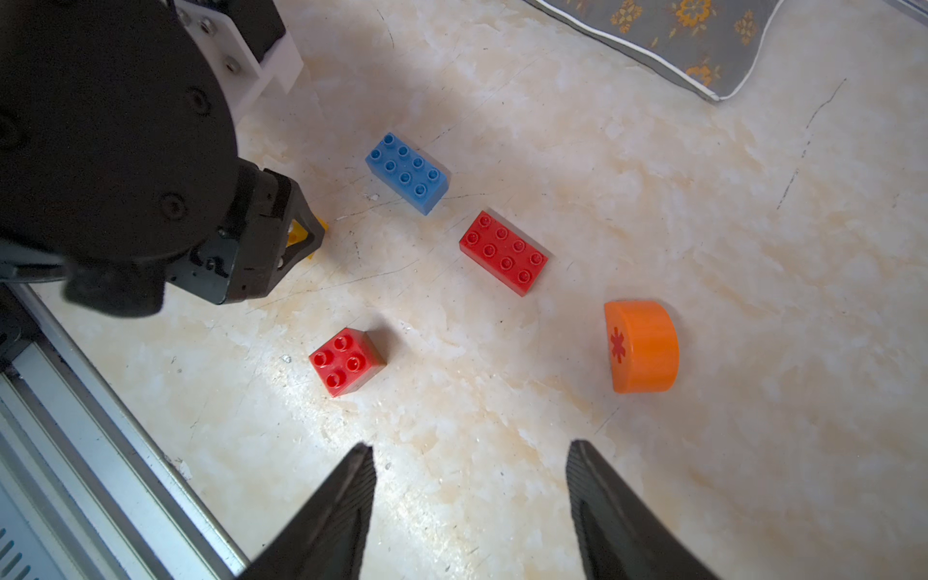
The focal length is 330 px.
1. Work out how much the end effector should move sideways and vertically to point at the blue brick at 413,178. Roughly is fine.
0.05 m to the left / 0.04 m up.
2. Would you say the small red square at 346,361 is less than 0.08 m from the gripper's fingertips? Answer yes or no.
No.
3. In order to align with the small red brick at 507,256, should the arm translate left or right?
Right.
